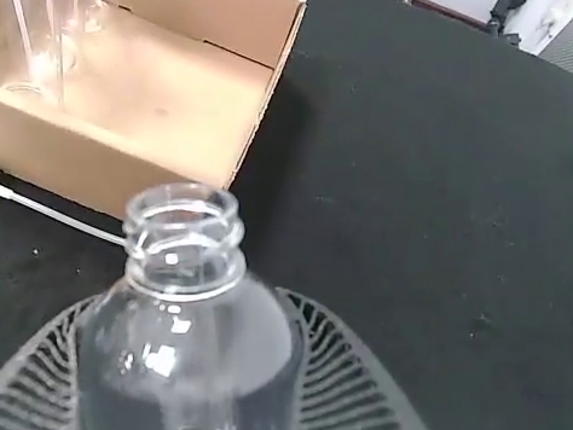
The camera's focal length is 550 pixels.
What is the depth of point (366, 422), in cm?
10.5
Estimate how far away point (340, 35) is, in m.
0.363
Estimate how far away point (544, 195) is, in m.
0.313
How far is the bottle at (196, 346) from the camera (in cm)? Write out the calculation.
Physical size: about 5.2 cm
Edges: (79, 346), (301, 346)
Size in the image = 301 - 79 = 222 px
Distance from the camera = focal length * physical size / size in the image = 550 * 5.2 / 222 = 12.9 cm
